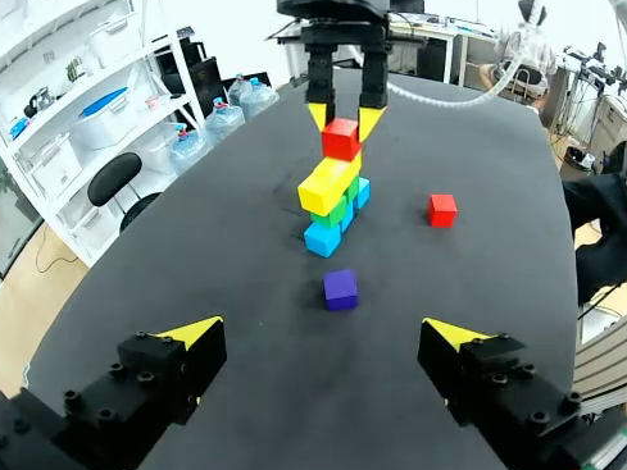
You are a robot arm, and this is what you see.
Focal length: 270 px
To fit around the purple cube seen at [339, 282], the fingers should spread 0.03m.
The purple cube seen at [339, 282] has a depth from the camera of 0.26m.
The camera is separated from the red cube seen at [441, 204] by 0.31m.
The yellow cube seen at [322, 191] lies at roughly 0.26m from the camera.
